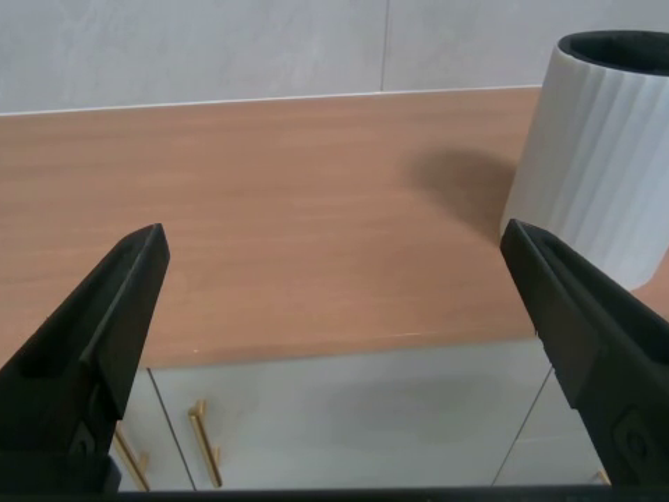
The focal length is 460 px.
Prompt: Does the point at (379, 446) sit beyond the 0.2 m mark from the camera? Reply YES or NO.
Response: YES

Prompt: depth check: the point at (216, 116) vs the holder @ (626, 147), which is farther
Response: The point at (216, 116)

